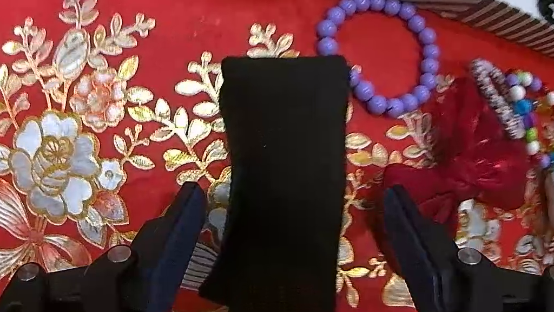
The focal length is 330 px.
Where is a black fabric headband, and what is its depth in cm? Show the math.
Position in the image: (283, 183)
Opposite edges: (230, 183), (345, 192)
Size in pixels = sqrt((345 - 230)**2 + (192 - 183)**2) = 115 px
True size ~ 4.2 cm
Depth = focal length * true size / size in pixels = 330 * 4.2 / 115 = 12.1 cm
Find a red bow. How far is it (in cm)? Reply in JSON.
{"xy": [465, 162], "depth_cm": 14.6}
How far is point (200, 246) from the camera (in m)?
0.134
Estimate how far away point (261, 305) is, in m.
0.111
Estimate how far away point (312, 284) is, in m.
0.114
